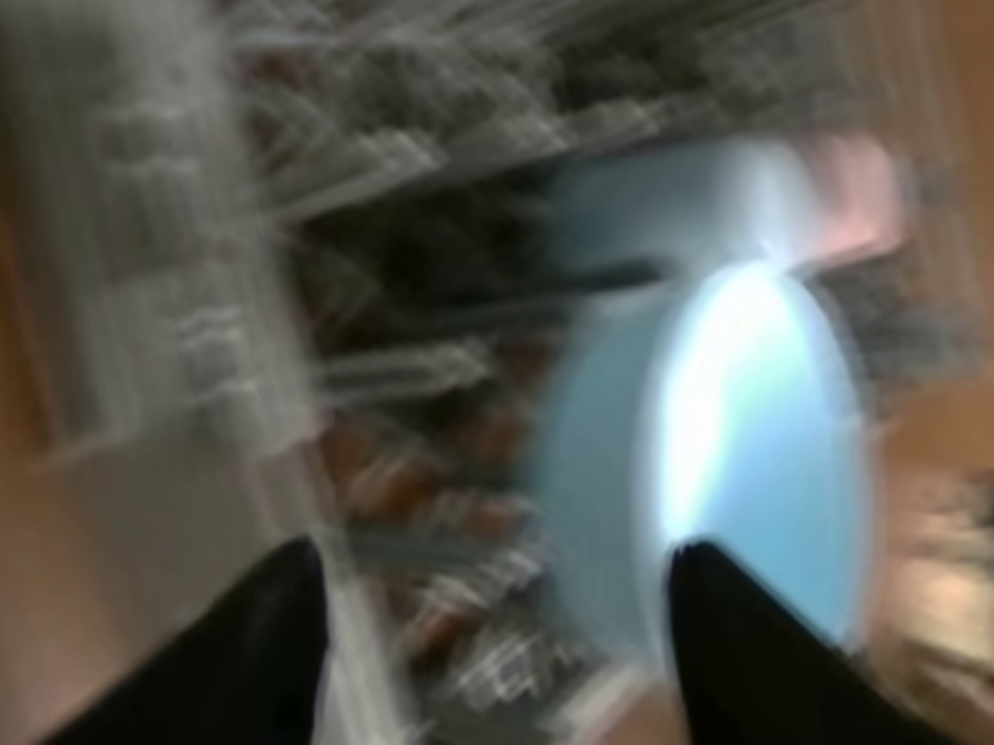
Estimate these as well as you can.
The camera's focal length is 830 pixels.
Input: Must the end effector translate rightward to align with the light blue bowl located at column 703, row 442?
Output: Yes.
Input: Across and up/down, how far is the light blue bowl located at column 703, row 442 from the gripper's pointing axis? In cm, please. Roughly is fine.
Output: 6cm right / 9cm down.
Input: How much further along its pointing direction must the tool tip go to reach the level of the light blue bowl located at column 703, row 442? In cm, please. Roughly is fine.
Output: 15cm.
